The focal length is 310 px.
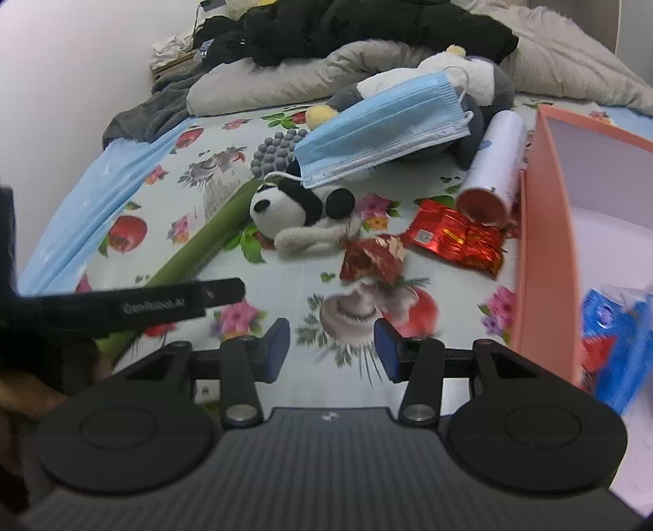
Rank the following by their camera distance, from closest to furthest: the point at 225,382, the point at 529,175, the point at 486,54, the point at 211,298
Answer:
the point at 225,382, the point at 211,298, the point at 529,175, the point at 486,54

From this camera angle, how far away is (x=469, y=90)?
0.332 metres

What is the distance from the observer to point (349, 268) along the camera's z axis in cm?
28.0

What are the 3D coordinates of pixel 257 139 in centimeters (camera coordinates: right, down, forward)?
(-12.4, -19.3, 47.5)

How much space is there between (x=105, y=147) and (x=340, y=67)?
2.746 feet

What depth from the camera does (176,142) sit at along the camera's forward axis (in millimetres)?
537

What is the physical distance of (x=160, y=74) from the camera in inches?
54.01

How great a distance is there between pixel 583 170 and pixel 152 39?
2061 millimetres

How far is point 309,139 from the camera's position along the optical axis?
1.017 feet

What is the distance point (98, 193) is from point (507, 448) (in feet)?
2.406

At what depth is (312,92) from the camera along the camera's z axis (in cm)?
52.3

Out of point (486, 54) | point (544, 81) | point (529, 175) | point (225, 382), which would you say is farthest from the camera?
point (544, 81)

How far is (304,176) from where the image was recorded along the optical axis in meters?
0.309

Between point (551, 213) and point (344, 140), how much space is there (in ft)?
0.669

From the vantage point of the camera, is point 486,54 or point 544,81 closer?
point 486,54

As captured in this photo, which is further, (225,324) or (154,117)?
(154,117)

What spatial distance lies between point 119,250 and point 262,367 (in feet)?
1.271

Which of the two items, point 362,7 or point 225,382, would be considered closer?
point 225,382

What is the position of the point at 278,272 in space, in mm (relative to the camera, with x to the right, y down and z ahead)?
(-53, 18, 306)

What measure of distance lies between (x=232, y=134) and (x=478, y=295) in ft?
1.554

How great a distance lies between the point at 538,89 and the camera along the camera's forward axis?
43.9 cm

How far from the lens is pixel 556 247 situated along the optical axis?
0.148 meters

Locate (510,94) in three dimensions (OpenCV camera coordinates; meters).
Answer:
(0.265, -0.235, 0.344)
